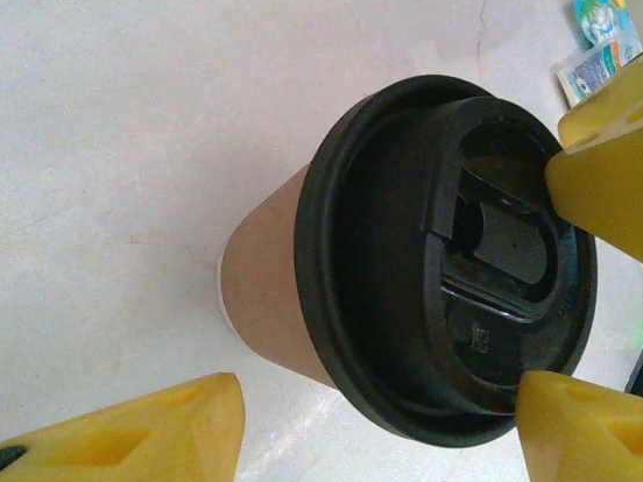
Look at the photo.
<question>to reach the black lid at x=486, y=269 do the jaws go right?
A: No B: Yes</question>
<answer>B: Yes</answer>
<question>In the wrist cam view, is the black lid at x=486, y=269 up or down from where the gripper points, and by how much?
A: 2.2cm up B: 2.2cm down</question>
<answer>A: 2.2cm up</answer>
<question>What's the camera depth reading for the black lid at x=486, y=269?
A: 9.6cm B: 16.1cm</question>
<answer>A: 9.6cm</answer>
